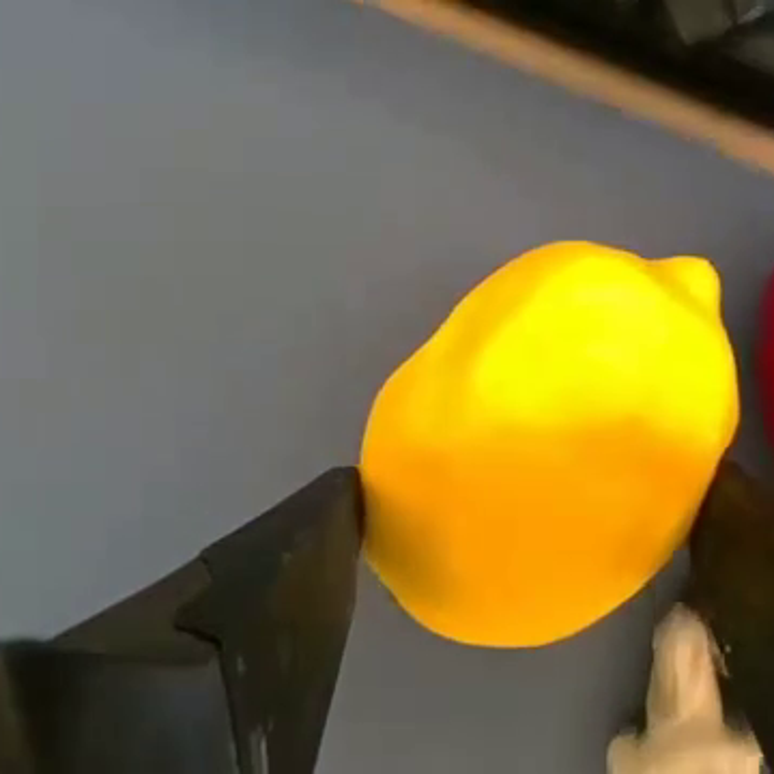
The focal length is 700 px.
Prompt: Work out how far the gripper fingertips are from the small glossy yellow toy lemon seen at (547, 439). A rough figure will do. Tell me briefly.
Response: About 0.02 m.

